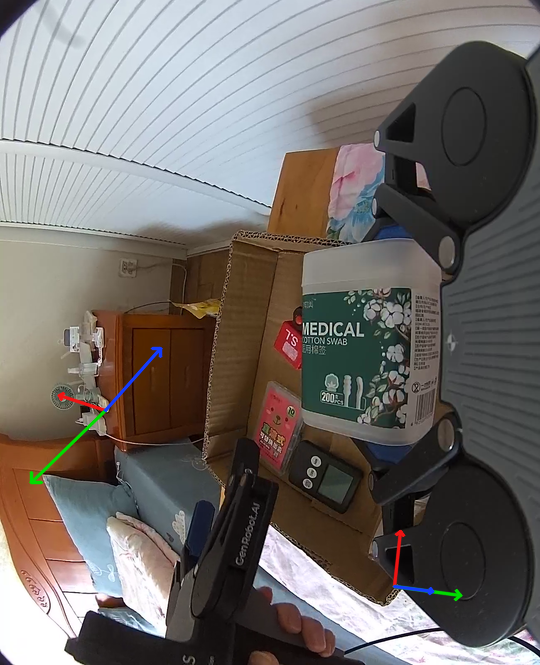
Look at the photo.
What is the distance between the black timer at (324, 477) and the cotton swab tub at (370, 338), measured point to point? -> Approximately 205 mm.
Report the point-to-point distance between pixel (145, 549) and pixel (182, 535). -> Approximately 185 mm.
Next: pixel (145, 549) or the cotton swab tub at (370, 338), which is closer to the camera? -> The cotton swab tub at (370, 338).
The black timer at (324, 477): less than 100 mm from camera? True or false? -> False.
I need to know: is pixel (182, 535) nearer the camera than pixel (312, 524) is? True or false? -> False.
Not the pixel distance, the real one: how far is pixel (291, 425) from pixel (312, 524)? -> Approximately 102 mm.
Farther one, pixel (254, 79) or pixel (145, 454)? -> Pixel (145, 454).
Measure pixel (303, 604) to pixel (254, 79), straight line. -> Approximately 848 mm.
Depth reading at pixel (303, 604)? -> Approximately 446 mm.
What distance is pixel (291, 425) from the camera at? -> Approximately 300 mm.
